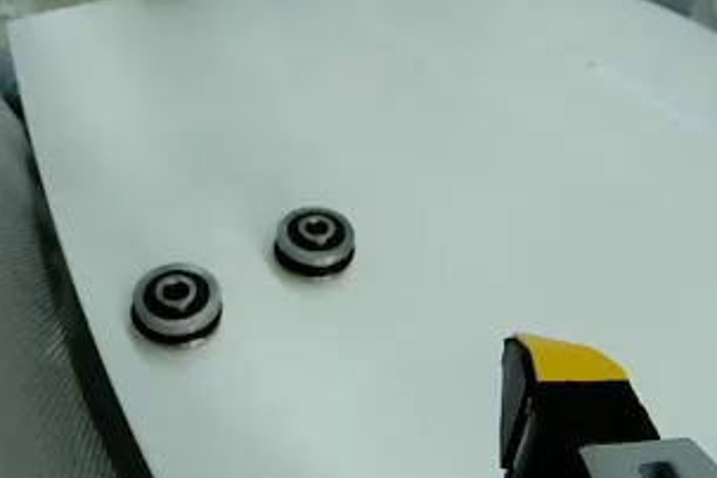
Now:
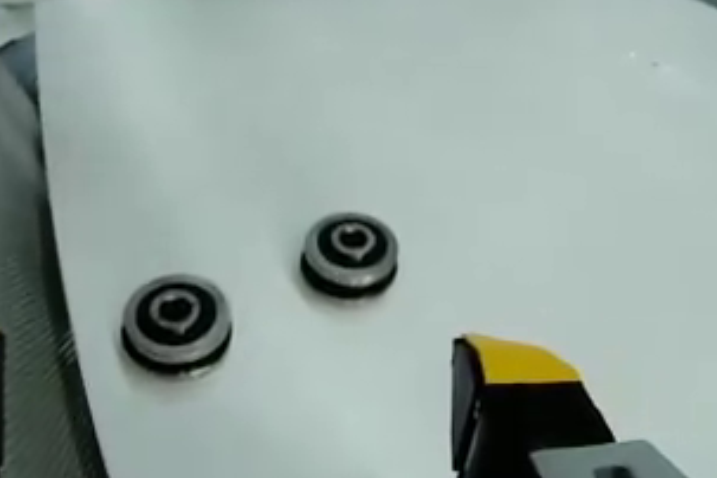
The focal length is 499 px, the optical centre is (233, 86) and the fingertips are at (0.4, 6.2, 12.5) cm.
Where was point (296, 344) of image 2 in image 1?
[275, 317]
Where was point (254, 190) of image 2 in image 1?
[225, 187]
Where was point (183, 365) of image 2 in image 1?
[184, 337]
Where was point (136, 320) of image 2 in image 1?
[143, 300]
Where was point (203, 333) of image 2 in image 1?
[199, 310]
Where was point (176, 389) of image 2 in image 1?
[180, 358]
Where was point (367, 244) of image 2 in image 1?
[329, 232]
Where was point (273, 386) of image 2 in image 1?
[258, 356]
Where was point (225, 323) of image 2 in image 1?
[217, 301]
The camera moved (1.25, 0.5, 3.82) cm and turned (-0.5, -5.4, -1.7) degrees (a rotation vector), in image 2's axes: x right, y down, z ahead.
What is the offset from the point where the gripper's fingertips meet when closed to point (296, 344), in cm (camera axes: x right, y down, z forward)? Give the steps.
Same point in image 1: (275, 317)
Lens distortion: too large to triangulate
Depth ≈ 18.1 cm
Right of the camera ≈ 2.6 cm
Down from the camera ≈ 10.4 cm
From the fingertips = (right, down, depth) - fingertips = (2.6, 10.4, 18.1) - (0.4, 6.2, 12.5) = (2.2, 4.2, 5.6) cm
Would the fingertips close on that exact spot? no
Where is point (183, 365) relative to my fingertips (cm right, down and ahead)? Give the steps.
Same point in image 1: (184, 337)
Lens distortion: large, but it has little effect on this depth
Without the rotation = (184, 337) rotated by (0.5, 5.4, 1.7) degrees = (224, 329)
Parallax in x = 224 - 183 = 41 px
Pixels from centre = 224 - 233 = -9 px
Depth = (focal length · move right - pixels from centre · move ahead) / parallax = (499 · 1.25 - (-9) · 3.82) / 41 = (623.75 - (-34.38)) / 41 = 658.13 / 41 = 16.1 cm
Right of the camera ≈ -1.8 cm
Down from the camera ≈ 10.2 cm
From the fingertips = (right, down, depth) - fingertips = (-1.8, 10.2, 16.1) - (0.4, 6.2, 12.5) = (-2.2, 4.0, 3.6) cm
Would the fingertips close on that exact spot? no
